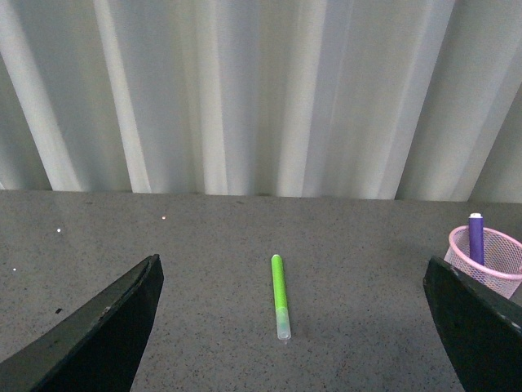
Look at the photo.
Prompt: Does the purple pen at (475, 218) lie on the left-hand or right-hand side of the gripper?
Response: That's right.

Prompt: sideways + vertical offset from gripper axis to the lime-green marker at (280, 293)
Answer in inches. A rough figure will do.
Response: Shift 1 in to the right and 10 in down.

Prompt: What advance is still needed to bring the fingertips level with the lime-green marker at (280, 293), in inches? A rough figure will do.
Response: That'd be 9 in.

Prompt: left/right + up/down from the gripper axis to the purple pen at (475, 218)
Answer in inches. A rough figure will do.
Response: Aligning the claw with the purple pen at (475, 218) in gripper coordinates takes 10 in to the right and 6 in down.

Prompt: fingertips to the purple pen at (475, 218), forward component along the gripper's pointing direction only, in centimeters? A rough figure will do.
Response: The purple pen at (475, 218) is 27 cm ahead.

